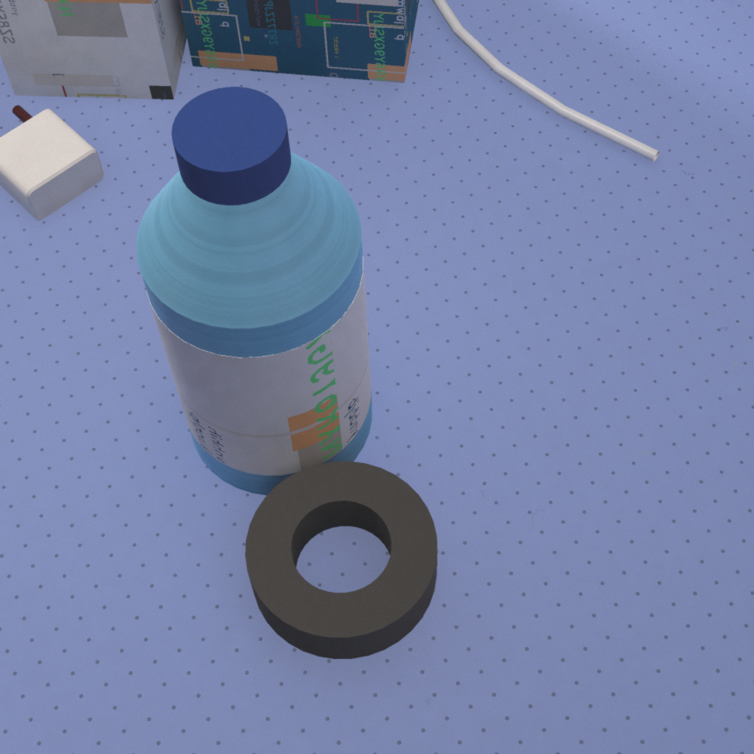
### Looking at this photo, what's the depth of the spot at x=110, y=57 (mm)? Reply in plain English.
The camera is separated from the spot at x=110, y=57 by 512 mm.

### Depth reading at the spot at x=220, y=77 (mm)? Reply in plain English.
The camera is separated from the spot at x=220, y=77 by 537 mm.

### Along the camera's optical axis, how much farther is the spot at x=282, y=469 than the bottle at x=258, y=295 (mm)? Reply in plain English.
Along the optical axis, the spot at x=282, y=469 is offset behind the bottle at x=258, y=295 by 73 mm.

### Tell me how far into the scene the spot at x=324, y=479 sits, measured from the camera. (in mm) Reply in plain English.
In this image, the depth of the spot at x=324, y=479 is roughly 409 mm.

### how far the spot at x=692, y=607 from the bottle at x=258, y=295
(in mm) Reply in plain English.
Between the spot at x=692, y=607 and the bottle at x=258, y=295, the distance is 177 mm.

### camera to the spot at x=692, y=607 distance pls
(in mm) Reply in plain English.
The distance between the camera and the spot at x=692, y=607 comes out to 402 mm.

### distance camera the spot at x=323, y=439
(in mm) Reply in plain English.
The z-distance from the camera to the spot at x=323, y=439 is 405 mm.

### Can you tell how far the spot at x=609, y=578 is from the camera (mm)? Reply in plain English.
From the viewpoint of this photo, the spot at x=609, y=578 is 408 mm away.

